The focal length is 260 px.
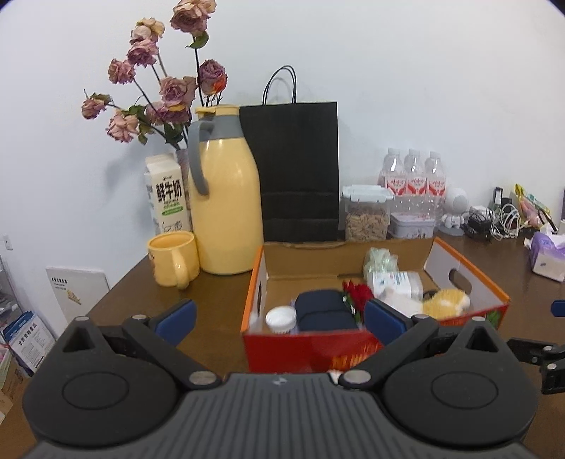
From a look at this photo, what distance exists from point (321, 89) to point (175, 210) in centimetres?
47.0

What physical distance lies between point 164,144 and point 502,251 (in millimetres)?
981

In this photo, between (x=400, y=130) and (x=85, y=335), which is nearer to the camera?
(x=85, y=335)

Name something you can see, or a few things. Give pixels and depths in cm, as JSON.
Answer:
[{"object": "dark blue pouch", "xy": [323, 311], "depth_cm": 32.4}, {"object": "yellow mug", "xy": [173, 260], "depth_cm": 41.8}, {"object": "cereal container", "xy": [366, 214], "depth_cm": 57.5}, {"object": "yellow thermos jug", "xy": [226, 198], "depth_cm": 45.4}, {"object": "white-capped jar", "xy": [281, 318], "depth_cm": 33.2}, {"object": "black paper bag", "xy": [297, 166], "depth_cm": 57.0}]

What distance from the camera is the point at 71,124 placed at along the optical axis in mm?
646

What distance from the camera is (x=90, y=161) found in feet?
2.27

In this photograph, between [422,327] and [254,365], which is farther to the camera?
[254,365]

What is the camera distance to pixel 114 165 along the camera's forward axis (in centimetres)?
69.5

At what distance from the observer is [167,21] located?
52.7 centimetres

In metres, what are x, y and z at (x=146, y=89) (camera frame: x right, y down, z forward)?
(-0.393, -0.427, 0.611)

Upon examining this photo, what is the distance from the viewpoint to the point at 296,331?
0.31m

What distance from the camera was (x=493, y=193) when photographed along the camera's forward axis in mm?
651

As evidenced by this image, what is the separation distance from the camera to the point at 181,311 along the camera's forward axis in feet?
0.39

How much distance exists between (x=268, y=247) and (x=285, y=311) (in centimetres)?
13.6

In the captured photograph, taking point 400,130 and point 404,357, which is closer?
point 404,357

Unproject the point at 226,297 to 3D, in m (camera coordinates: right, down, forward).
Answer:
(-0.091, 0.102, 0.426)

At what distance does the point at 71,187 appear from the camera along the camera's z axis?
725 mm

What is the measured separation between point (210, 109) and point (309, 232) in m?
0.35
